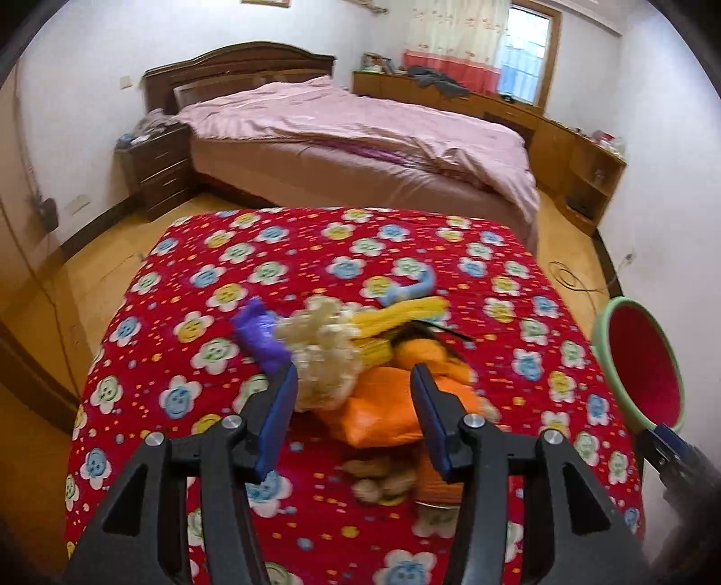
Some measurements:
red flower-print cloth in frame: True
the surface at (444,281) z distance from camera: 31 centimeters
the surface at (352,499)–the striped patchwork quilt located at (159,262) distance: Striped patchwork quilt not found
the surface at (487,104) vs the dark nightstand nearer: The dark nightstand
the pink cover located at (361,135) z-depth: 94 centimeters
